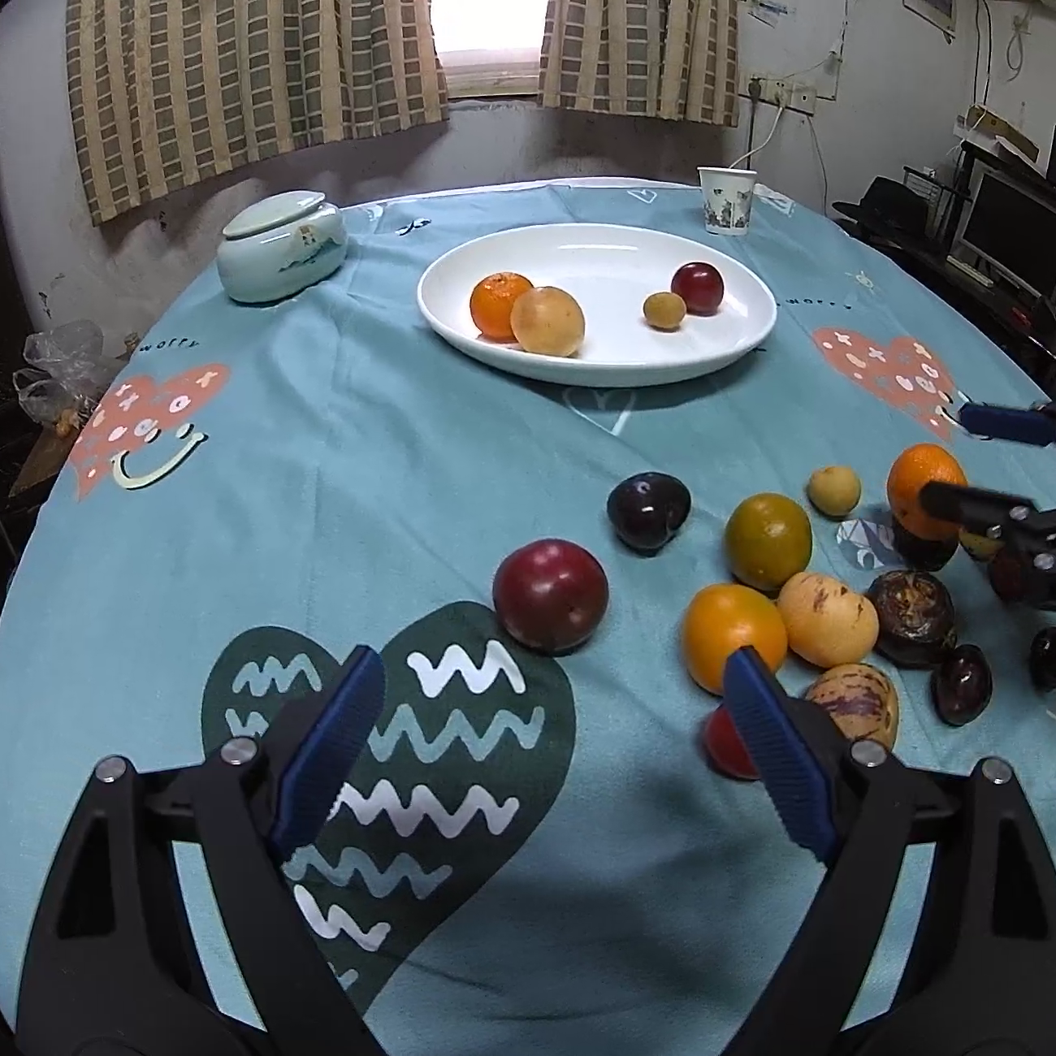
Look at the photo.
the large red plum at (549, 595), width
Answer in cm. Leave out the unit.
4.0
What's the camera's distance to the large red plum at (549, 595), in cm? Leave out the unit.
16.3
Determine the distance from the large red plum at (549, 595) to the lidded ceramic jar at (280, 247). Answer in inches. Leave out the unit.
15.8
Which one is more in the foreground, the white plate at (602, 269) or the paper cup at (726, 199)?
white plate
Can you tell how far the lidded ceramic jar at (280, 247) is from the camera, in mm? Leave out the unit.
347
